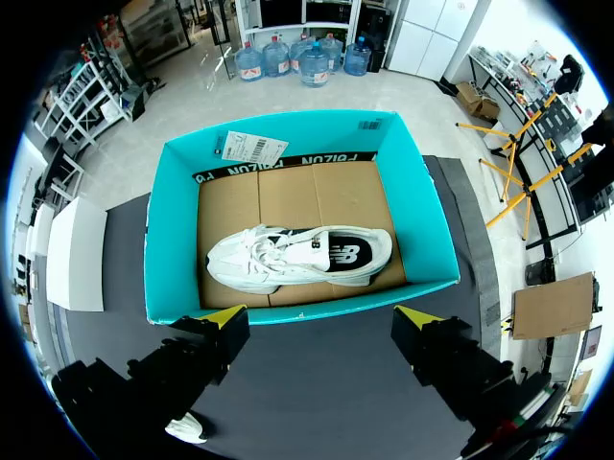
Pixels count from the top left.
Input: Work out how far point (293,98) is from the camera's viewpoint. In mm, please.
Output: About 1520 mm.
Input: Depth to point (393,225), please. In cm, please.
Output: About 37.6 cm.
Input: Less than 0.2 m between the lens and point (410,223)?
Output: Nope.
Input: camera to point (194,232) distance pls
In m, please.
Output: About 0.338 m.
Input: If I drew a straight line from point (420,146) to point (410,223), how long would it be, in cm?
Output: About 151.6 cm.
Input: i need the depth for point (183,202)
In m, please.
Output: About 0.307 m.
